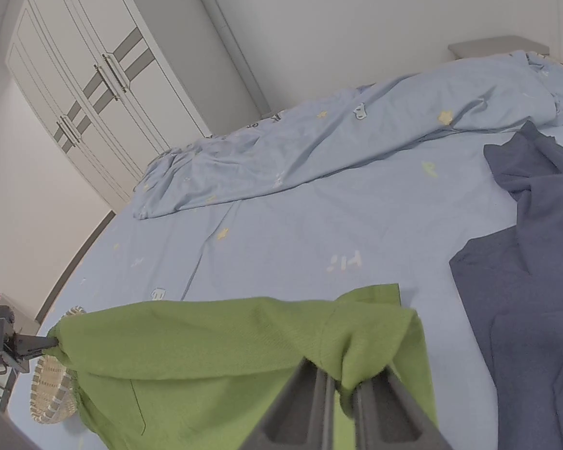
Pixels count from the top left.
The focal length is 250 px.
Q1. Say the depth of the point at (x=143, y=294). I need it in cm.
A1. 54.4cm.

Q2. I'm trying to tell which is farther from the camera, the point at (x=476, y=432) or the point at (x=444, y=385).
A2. The point at (x=444, y=385).

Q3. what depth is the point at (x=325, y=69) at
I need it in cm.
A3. 126.9cm.

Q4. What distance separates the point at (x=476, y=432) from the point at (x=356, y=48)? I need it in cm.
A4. 151.9cm.

